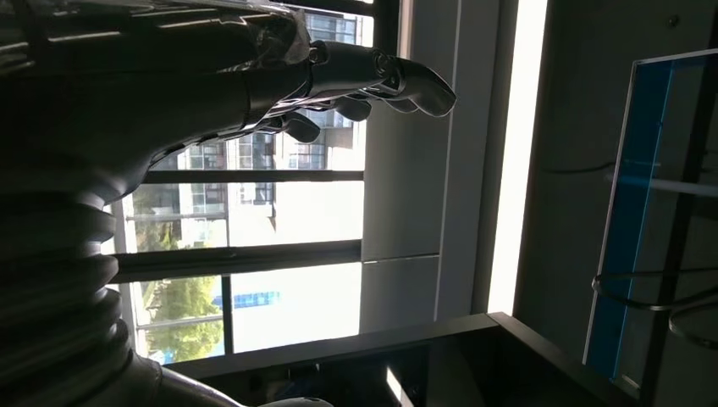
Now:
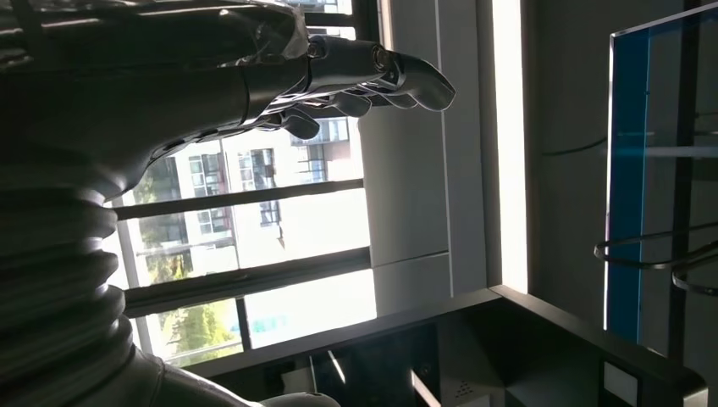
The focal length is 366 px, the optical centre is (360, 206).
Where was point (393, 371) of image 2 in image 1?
[382, 388]
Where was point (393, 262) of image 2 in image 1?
[383, 258]
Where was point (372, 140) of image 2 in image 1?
[377, 134]
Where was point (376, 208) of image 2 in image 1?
[372, 203]
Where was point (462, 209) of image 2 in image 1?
[458, 214]
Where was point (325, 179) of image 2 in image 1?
[324, 165]
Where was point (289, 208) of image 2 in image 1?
[286, 191]
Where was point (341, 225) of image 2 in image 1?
[336, 215]
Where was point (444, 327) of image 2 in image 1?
[437, 350]
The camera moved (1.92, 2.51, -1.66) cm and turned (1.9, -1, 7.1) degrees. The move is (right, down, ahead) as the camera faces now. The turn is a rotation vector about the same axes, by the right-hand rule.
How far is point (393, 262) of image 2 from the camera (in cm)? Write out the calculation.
Match in image 1: (383, 258)
Lens distortion: small
Without the rotation = (383, 258) rotated by (-1.9, 1, -7.1) degrees = (397, 267)
Shift in y = 267 - 262 = 5 px, too small to triangulate
Depth ≈ 217.5 cm
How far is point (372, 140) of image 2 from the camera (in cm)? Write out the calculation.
Match in image 1: (377, 134)
Lens distortion: small
Without the rotation = (377, 134) rotated by (-1.9, 1, -7.1) degrees = (375, 145)
Shift in y = 145 - 140 = 5 px, too small to triangulate
Depth ≈ 207.2 cm
